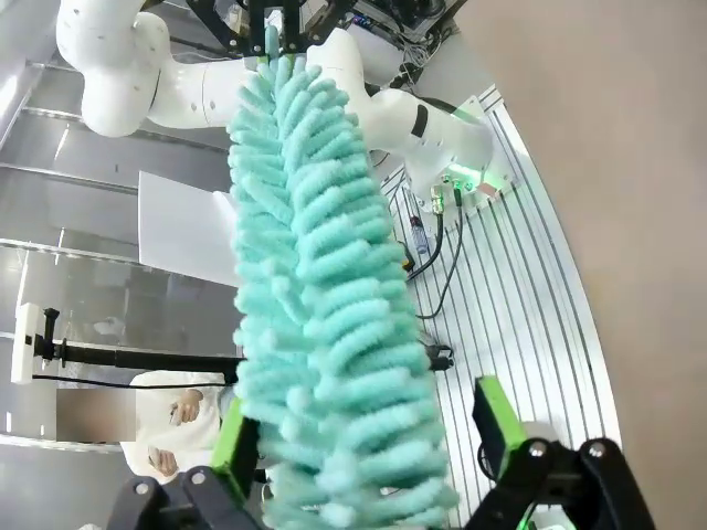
Give the depth of point (204,317) relative to the camera. In cm, please. No need to be exact. Tell me briefly.
=> The depth is 280 cm.
Which sits further from the lens, point (67,507) or point (665,203)? Tell me briefly.
=> Probably point (67,507).
Which object lies further away from the lens, point (138,499) or point (639,285)? Tell me briefly.
=> Point (639,285) is deeper.
closer one? point (418,183) / point (359,86)
Tell me briefly.
=> Point (359,86), by the look of it.
Work out how far point (665,203) is from point (418,183). In cm, please. No need to be exact. Tell me briefly.
=> Somewhere around 50 cm.
